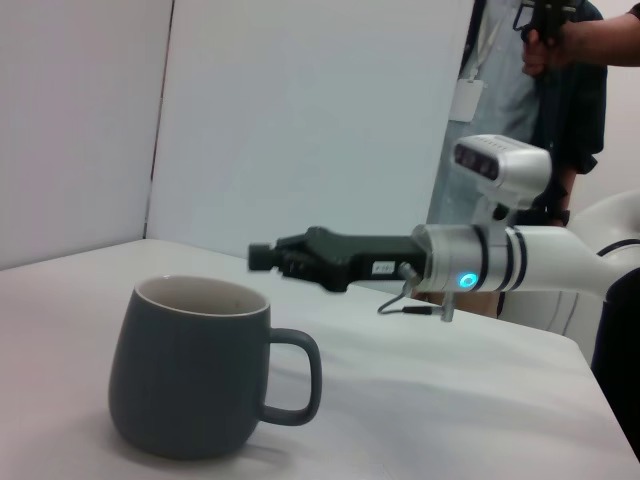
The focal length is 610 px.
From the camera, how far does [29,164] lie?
0.657m

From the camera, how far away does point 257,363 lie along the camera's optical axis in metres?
0.381

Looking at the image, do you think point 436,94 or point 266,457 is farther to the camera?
point 436,94

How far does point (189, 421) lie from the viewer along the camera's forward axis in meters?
0.359

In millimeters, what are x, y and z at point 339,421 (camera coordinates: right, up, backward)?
(20, -134, -457)

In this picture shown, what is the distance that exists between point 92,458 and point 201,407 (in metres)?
0.069

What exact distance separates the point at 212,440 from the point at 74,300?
0.985 ft

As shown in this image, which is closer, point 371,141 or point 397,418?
point 397,418

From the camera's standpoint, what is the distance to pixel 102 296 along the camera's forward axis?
63.2 cm

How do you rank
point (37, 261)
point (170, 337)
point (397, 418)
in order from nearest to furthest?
point (170, 337), point (397, 418), point (37, 261)

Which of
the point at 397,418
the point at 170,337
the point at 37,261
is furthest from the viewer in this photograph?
the point at 37,261

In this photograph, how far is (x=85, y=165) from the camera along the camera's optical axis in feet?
2.458

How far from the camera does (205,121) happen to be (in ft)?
2.917

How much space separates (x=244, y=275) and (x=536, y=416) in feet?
1.348

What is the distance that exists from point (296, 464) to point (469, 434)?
0.156 m

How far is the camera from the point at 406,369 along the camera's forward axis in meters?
0.581

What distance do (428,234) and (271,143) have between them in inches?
16.64

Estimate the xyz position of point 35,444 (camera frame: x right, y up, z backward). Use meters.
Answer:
(-0.162, -0.118, -0.359)

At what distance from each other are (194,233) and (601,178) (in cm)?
126.7

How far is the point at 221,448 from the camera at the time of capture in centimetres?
37.5

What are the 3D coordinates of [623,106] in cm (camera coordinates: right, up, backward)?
(83.9, 36.9, -166.6)

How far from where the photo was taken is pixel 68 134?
70.9 cm

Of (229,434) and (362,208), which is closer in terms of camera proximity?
(229,434)
